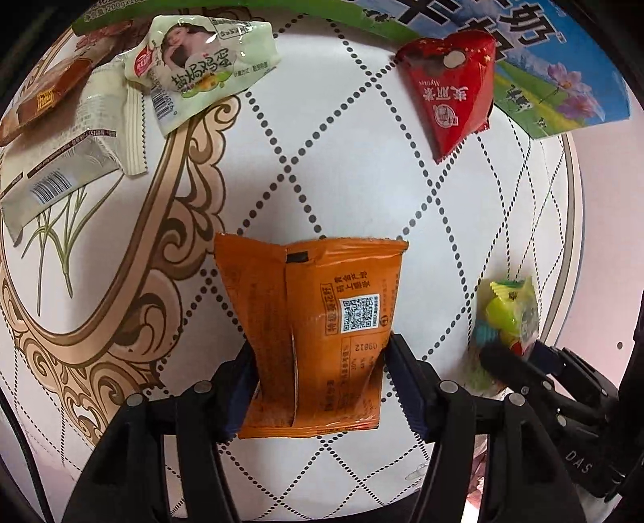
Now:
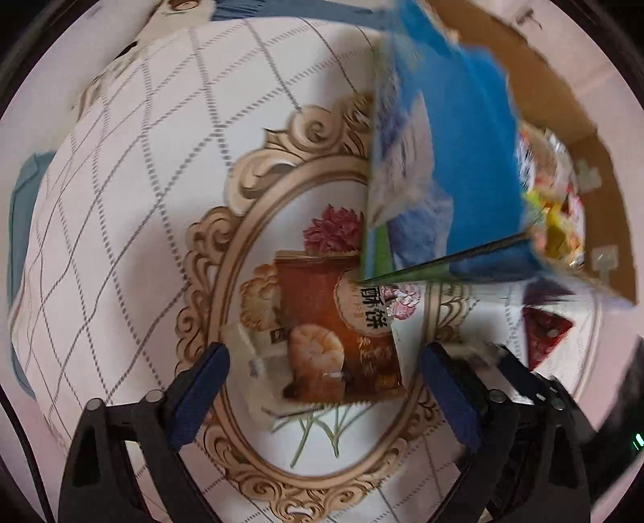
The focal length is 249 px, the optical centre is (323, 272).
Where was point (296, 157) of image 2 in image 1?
out of view
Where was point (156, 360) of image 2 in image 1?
out of view
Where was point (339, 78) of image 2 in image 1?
out of view
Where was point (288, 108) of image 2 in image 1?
out of view
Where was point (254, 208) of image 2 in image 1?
out of view
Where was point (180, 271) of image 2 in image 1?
out of view
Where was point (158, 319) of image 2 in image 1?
out of view
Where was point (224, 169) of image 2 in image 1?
out of view
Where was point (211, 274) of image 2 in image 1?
out of view
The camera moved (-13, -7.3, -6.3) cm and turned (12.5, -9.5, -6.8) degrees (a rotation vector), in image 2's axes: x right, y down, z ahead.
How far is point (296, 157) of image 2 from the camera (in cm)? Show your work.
Match in image 1: out of view, so can't triangulate
Estimated depth ≈ 13.8 cm
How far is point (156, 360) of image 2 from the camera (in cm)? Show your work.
Match in image 1: out of view, so can't triangulate
Estimated depth ≈ 12.9 cm
